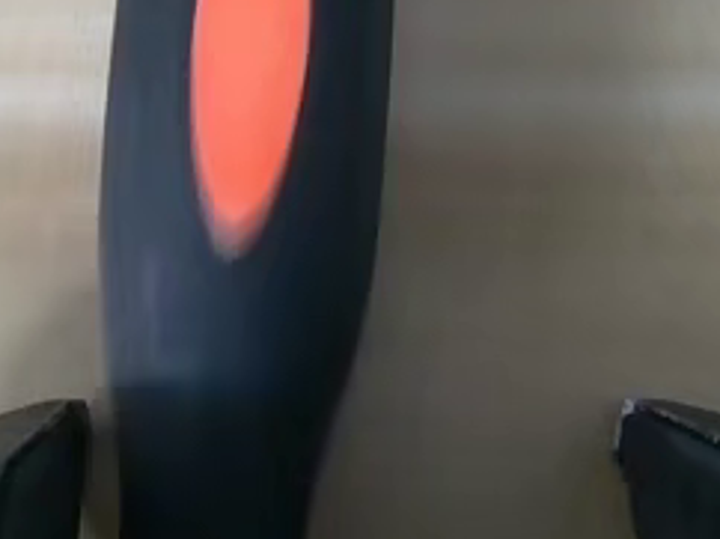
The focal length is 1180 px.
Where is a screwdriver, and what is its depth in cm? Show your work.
Position in the image: (245, 123)
Edges: (106, 315), (359, 333)
Size in pixels = √((359 − 106)² + (333 − 315)²) = 254 px
Actual size ≈ 2.1 cm
Distance = focal length × actual size / size in pixels = 1180 × 2.1 / 254 = 9.8 cm
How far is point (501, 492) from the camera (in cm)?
10.5
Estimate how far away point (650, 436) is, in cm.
9.7
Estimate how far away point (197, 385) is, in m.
0.093
